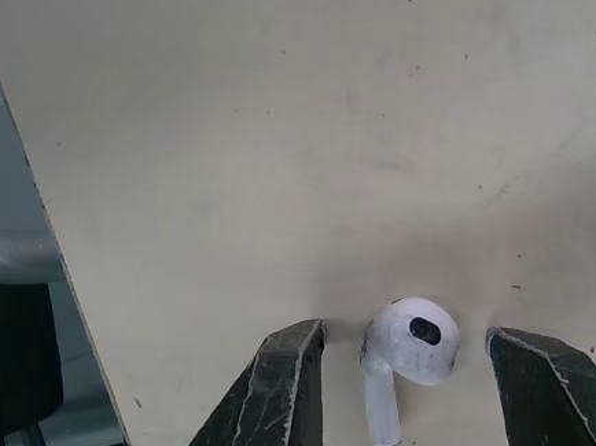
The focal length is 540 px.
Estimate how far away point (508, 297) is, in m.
0.098
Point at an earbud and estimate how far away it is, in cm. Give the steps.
Location: (411, 338)
Edge pixels: (365, 410), (438, 308)
Apparent size = √((438 − 365)² + (410 − 308)²) = 125 px
Physical size ≈ 2.4 cm
Distance = focal length × physical size ÷ apparent size = 540 × 2.4 ÷ 125 = 10.4 cm
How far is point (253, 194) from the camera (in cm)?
9.5
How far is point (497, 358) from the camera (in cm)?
9.6
